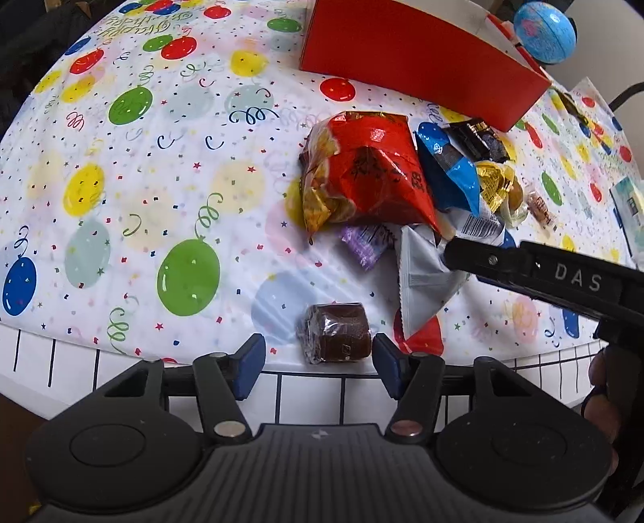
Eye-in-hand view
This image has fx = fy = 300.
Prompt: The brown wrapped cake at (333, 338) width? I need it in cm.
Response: About 3.0 cm

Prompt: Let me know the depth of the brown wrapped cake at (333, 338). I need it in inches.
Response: About 5.8 in

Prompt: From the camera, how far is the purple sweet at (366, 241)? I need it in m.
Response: About 0.190 m

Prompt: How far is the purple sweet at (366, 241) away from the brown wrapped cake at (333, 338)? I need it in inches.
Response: About 2.8 in

